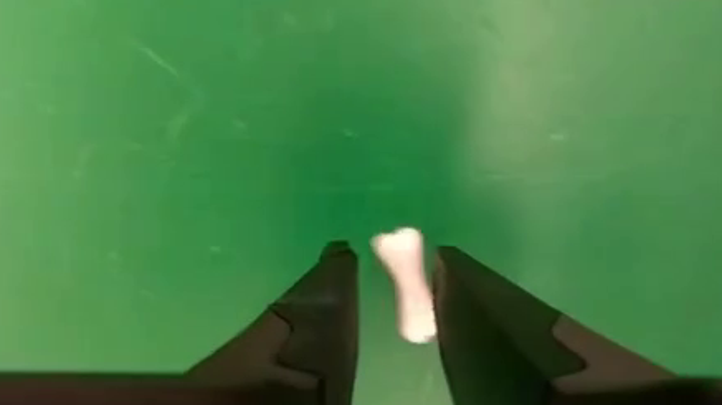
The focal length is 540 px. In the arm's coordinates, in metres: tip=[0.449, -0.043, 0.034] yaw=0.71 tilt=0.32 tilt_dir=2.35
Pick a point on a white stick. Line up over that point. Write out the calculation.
White stick: pixel (403, 283)
Spot straight below the gripper: (391, 246)
Gap right in the picture ≈ 0.004 m
Gap up in the picture ≈ -0.010 m
Picture right, in the arm's axes = (cos(yaw), sin(yaw)) = (cos(0.71), sin(0.71)) = (0.758, 0.652)
Picture up, in the arm's axes = (-sin(yaw), cos(yaw)) = (-0.652, 0.758)
Move = gap right × picture right + gap up × picture up = 0.004 × (0.758, 0.652) + (-0.010) × (-0.652, 0.758) = (0.010, -0.005) m
Goal = tip + move = (0.449, -0.043) + (0.010, -0.005) = (0.459, -0.048) m
Distance to move = √(0.010² + (-0.005)²) = 0.011 m
Lined up before moving (within 0.02 m)? 0.011 < 0.02, so yes
